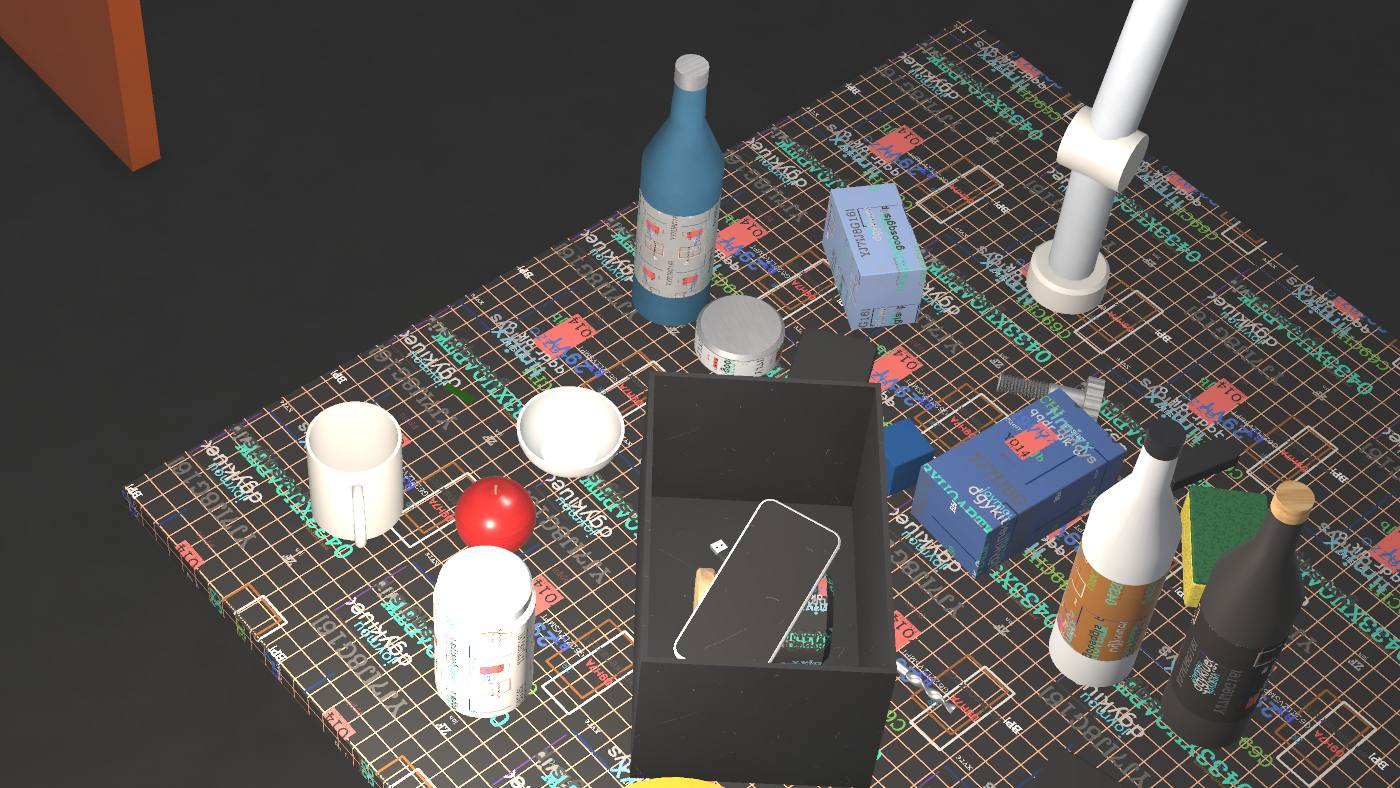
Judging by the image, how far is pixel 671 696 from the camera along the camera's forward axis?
1.899 metres

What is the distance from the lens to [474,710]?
200.4cm

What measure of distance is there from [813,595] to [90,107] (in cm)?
166.4

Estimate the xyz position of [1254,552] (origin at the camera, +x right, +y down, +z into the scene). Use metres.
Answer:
(0.437, 0.125, 1.895)

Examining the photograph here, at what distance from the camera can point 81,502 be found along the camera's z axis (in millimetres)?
2911

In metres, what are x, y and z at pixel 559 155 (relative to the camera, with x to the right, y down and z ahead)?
(-0.197, -0.334, 3.364)

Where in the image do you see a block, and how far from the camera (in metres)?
[1203,462], 2.241 metres

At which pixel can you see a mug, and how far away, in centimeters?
(355, 449), 215.8 centimeters

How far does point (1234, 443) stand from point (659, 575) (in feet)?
1.888

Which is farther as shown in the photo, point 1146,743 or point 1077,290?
point 1077,290

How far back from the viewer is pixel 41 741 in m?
2.691

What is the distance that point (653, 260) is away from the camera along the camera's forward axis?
7.425 feet

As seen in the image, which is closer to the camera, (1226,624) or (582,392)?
(1226,624)

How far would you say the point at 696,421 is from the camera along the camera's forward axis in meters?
2.102

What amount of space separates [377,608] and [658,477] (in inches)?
10.93

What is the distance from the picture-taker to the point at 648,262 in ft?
7.448

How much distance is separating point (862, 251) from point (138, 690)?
102.8cm

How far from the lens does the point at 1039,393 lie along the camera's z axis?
2.265 metres

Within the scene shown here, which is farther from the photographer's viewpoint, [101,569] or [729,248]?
[101,569]
